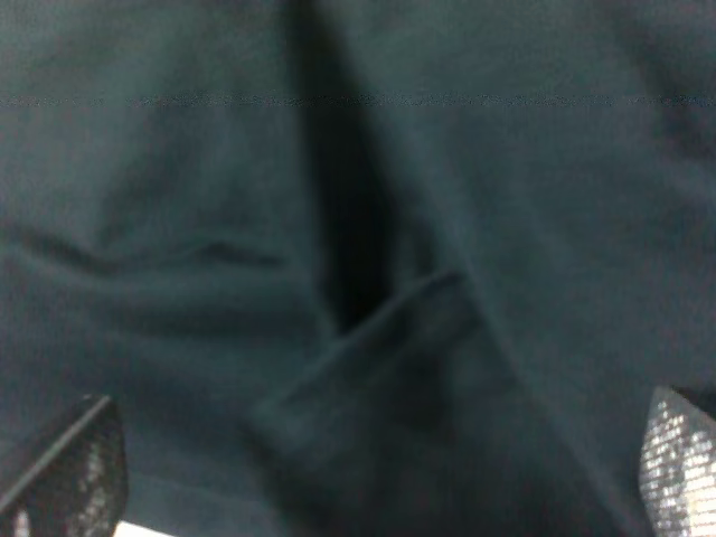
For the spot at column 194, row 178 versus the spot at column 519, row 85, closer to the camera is the spot at column 519, row 85.
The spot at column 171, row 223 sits 21.5 cm from the camera.
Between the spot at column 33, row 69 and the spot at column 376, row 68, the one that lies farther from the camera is the spot at column 33, row 69.
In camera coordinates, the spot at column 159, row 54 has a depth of 20.9 cm.
